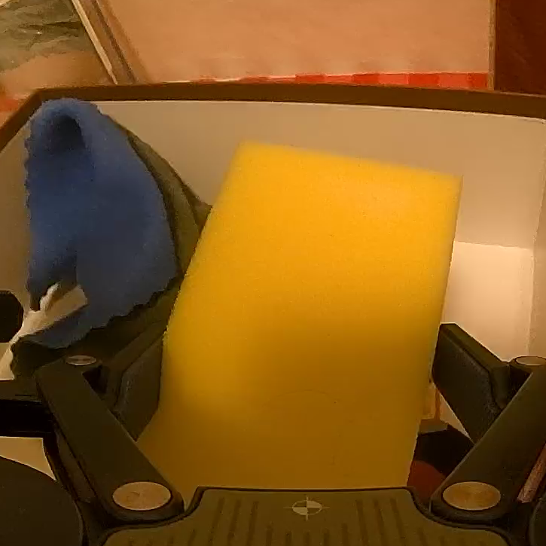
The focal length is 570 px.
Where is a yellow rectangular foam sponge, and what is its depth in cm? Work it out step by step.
Position in the image: (300, 338)
Endpoints: (174, 307), (431, 358)
Size in pixels = √((431 − 174)² + (358 − 307)²) = 262 px
Real size ≈ 6.0 cm
Distance from the camera = focal length × real size ÷ size in pixels = 570 × 6.0 ÷ 262 = 13.1 cm
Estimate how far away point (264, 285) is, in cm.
13.0
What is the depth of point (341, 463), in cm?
10.9
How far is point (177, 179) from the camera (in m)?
0.367
